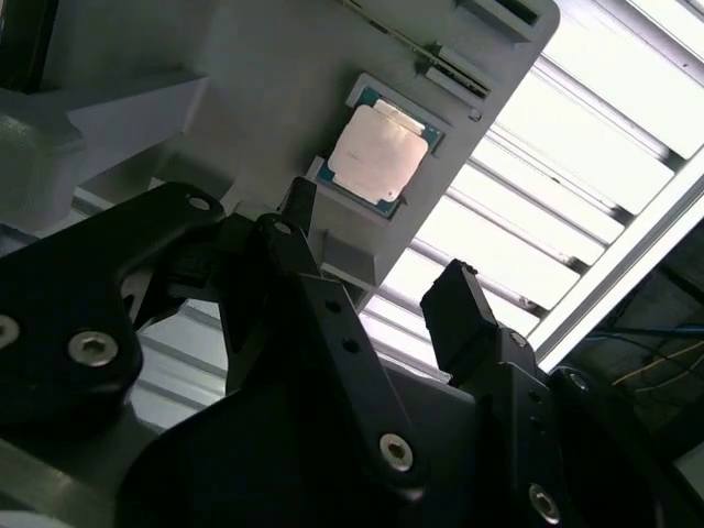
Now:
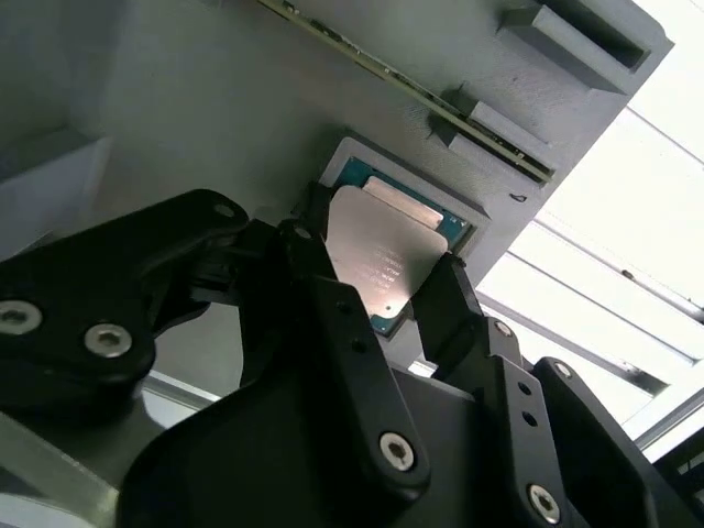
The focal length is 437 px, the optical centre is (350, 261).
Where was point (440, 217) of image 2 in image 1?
[423, 127]
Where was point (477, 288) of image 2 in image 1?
[450, 188]
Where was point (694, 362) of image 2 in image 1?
[606, 247]
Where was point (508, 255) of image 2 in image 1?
[470, 163]
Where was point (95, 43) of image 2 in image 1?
[205, 13]
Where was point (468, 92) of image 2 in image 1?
[438, 44]
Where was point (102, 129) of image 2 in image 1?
[204, 70]
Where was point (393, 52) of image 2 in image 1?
[391, 19]
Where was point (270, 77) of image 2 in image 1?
[314, 36]
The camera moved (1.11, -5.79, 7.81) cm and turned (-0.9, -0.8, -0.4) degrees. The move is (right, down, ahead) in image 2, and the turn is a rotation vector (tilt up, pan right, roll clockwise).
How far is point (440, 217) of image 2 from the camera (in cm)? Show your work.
Same point in image 1: (423, 127)
Lens distortion: small
Corrected for the turn = (423, 127) rotated by (0.9, 0.8, 0.4) degrees = (431, 120)
Shift in y = 120 - 217 = -97 px
Pixels from centre = 120 - 261 = -141 px
Depth = (focal length · move down - pixels from centre · move ahead) / shift = (437 · (-5.79) - (-141) · 7.81) / (-97) = (-2530.23 - (-1101.21)) / (-97) = -1429.02 / (-97) = 14.7 cm
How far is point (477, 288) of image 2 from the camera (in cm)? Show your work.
Same point in image 1: (450, 188)
Lens distortion: small
Corrected for the turn = (450, 188) rotated by (0.9, 0.8, 0.4) degrees = (457, 181)
Shift in y = 181 - 288 = -107 px
Pixels from centre = 181 - 261 = -80 px
Depth = (focal length · move down - pixels from centre · move ahead) / shift = (437 · (-5.79) - (-80) · 7.81) / (-107) = (-2530.23 - (-624.8)) / (-107) = -1905.43 / (-107) = 17.8 cm
